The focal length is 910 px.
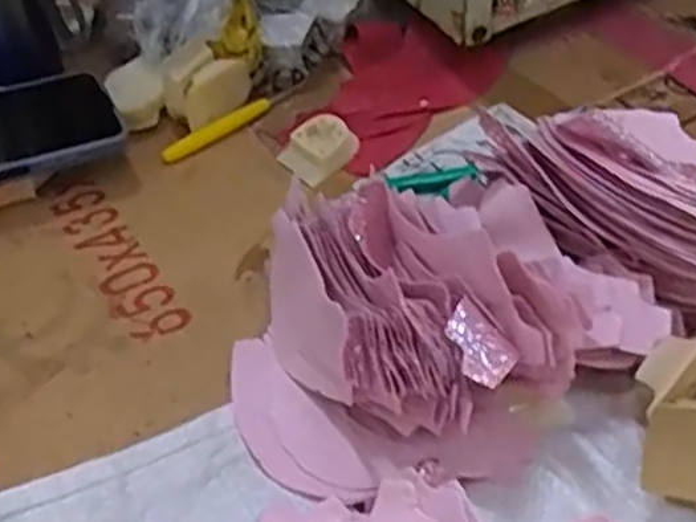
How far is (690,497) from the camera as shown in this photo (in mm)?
379

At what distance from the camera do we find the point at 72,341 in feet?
1.503

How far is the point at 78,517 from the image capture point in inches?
15.14

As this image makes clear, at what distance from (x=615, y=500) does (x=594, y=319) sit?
78 mm

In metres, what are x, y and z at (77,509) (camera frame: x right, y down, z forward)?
(-0.115, 0.106, 0.387)

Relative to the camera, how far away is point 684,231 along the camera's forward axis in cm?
39.1

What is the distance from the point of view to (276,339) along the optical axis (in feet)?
1.472

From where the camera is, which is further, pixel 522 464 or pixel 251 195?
pixel 251 195

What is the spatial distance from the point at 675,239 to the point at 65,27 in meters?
0.411

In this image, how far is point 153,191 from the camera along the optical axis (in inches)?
21.19

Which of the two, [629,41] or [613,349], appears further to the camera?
[629,41]

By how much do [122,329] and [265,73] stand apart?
21.0cm

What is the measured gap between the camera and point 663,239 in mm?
399

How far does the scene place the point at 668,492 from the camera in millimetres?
379

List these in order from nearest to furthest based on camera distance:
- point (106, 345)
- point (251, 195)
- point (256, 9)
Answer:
point (106, 345)
point (251, 195)
point (256, 9)

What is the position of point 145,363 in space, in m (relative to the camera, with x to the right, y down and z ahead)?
(-0.100, 0.051, 0.448)

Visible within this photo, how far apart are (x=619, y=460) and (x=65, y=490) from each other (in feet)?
0.801

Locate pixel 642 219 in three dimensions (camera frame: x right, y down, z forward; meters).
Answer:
(0.129, -0.018, 0.399)

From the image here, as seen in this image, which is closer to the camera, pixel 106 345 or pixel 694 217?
pixel 694 217

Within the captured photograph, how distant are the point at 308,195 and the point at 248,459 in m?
0.129

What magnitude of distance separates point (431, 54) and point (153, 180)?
199mm

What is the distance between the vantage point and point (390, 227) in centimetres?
43.0

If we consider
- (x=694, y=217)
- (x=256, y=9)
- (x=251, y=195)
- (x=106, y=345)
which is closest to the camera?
(x=694, y=217)
